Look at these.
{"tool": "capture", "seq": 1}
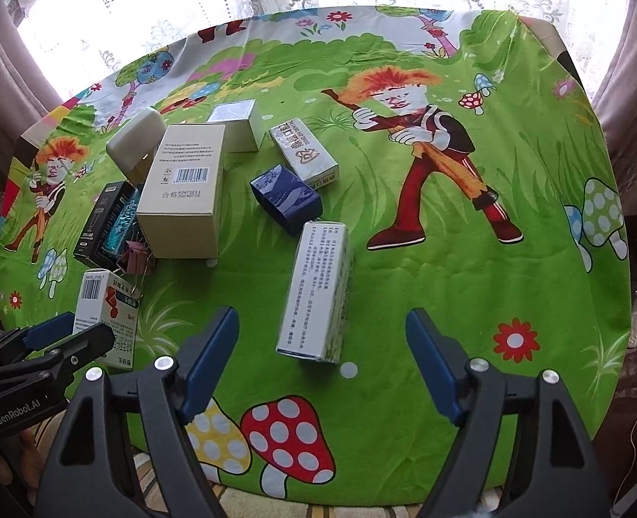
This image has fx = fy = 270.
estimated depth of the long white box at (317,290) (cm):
13.1
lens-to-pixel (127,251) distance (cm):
16.5
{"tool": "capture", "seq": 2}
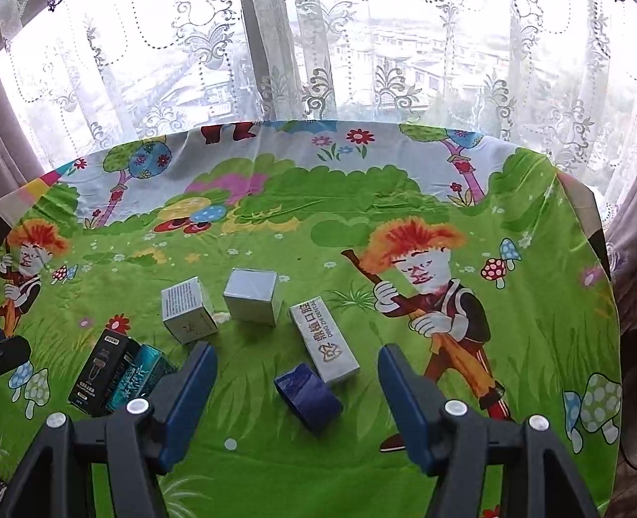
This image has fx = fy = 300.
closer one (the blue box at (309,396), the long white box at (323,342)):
blue box
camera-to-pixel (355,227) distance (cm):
36.1
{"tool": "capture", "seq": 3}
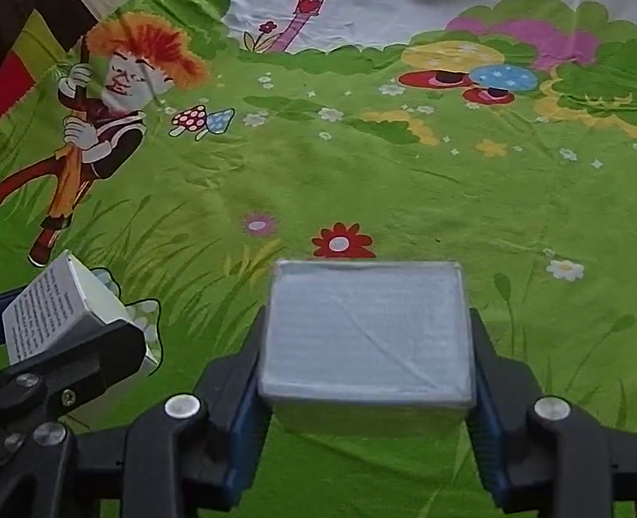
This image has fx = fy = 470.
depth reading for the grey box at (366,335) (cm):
9.6
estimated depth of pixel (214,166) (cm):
33.9
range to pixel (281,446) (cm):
21.1
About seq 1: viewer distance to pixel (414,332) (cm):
10.2
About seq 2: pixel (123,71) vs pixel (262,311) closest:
pixel (262,311)
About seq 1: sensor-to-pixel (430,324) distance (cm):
9.6
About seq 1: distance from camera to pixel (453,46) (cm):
26.4
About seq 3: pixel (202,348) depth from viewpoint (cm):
25.0
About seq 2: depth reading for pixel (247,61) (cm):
47.0
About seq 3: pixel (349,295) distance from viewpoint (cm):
10.0
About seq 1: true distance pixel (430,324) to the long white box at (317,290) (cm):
5.7
